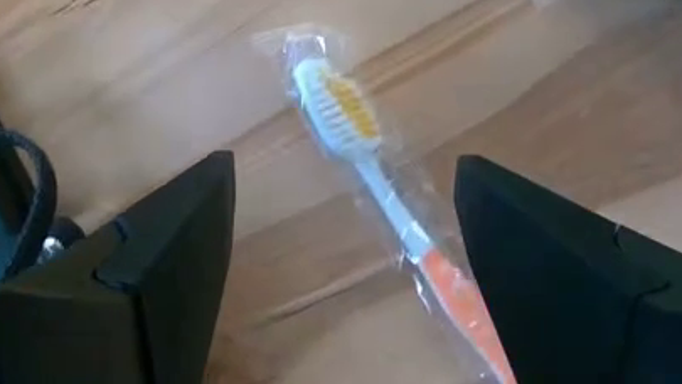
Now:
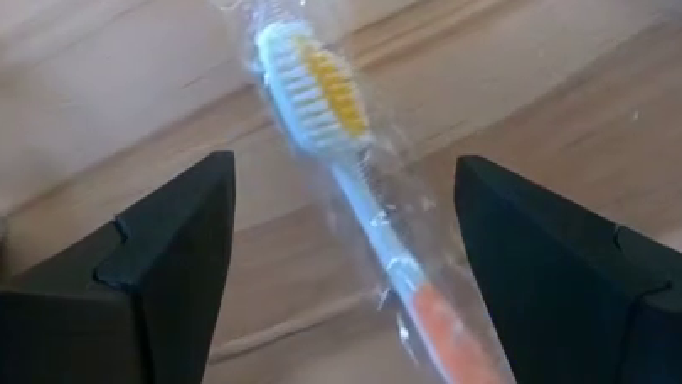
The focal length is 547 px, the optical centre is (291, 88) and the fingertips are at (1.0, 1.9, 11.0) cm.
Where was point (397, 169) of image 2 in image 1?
[404, 162]
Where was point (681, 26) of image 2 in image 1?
[613, 41]
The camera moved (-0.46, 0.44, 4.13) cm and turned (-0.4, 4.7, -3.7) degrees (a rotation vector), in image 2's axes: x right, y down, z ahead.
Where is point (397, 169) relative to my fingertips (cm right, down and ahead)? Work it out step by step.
Match in image 1: (404, 162)
Lens distortion: small
Without the rotation = (404, 162) rotated by (0.4, -4.7, 3.7) degrees = (353, 163)
Disparity in x = 353 - 397 = -44 px
Pixels from centre = 353 - 291 = 62 px
Depth = (focal length · move right - pixels from centre · move ahead) / disparity = (547 · (-0.46) - 62 · 4.13) / (-44) = (-251.62 - 256.06) / (-44) = -507.68 / (-44) = 11.5 cm
Right of the camera = (x - centre x) · depth / focal length = (397 - 291) · 11.5 / 547 = 2.2 cm
Down from the camera = (y - centre y) · depth / focal length = (169 - 88) · 11.5 / 547 = 1.7 cm
From the fingertips = (right, down, depth) - fingertips = (2.2, 1.7, 11.5) - (1.0, 1.9, 11.0) = (1.2, -0.2, 0.5) cm
Would closing now pinch that exact spot? maybe
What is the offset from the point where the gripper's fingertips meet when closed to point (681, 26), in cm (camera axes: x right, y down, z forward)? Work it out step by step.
Match in image 1: (613, 41)
Lens distortion: small
Without the rotation = (613, 41) rotated by (0.4, -4.7, 3.7) degrees = (558, 58)
Disparity in x = 558 - 681 = -123 px
Pixels from centre = 558 - 291 = 267 px
Depth = (focal length · move right - pixels from centre · move ahead) / disparity = (547 · (-0.46) - 267 · 4.13) / (-123) = (-251.62 - 1102.71) / (-123) = -1354.33 / (-123) = 11.0 cm
Right of the camera ≈ 8.0 cm
Down from the camera ≈ -1.3 cm
From the fingertips = (right, down, depth) - fingertips = (8.0, -1.3, 11.0) - (1.0, 1.9, 11.0) = (7.0, -3.2, 0.0) cm
Would closing now pinch that exact spot? no
